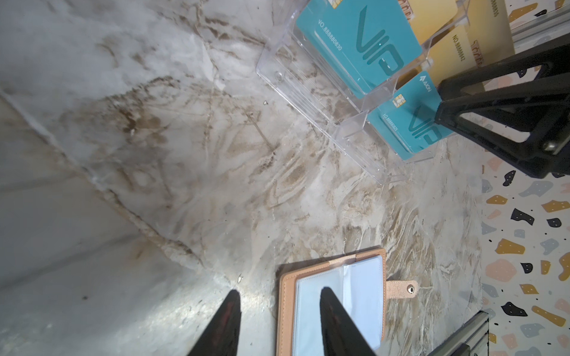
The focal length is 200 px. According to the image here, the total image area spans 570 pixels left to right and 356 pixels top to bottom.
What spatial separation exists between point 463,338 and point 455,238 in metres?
0.209

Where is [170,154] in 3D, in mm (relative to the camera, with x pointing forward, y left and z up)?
(121, 69, 13)

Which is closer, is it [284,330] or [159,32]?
[159,32]

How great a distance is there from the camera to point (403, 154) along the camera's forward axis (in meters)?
0.237

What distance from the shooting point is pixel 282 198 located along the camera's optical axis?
168mm

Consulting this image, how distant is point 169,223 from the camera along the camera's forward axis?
0.390 feet

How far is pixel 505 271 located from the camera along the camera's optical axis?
557 mm

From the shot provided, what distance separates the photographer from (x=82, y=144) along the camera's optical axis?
0.099 metres

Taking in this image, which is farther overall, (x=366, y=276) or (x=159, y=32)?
(x=366, y=276)

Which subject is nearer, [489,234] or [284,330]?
[284,330]

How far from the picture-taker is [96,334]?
9.7 centimetres

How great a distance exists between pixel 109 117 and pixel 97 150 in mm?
17

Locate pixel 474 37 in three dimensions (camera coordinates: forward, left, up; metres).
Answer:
(0.179, -0.158, 0.109)

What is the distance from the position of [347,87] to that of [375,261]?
17.7 centimetres

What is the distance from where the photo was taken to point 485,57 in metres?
0.191

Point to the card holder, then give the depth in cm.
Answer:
[287, 309], 15.7 cm

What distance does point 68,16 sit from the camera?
99mm

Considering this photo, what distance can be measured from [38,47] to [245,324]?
0.604ft
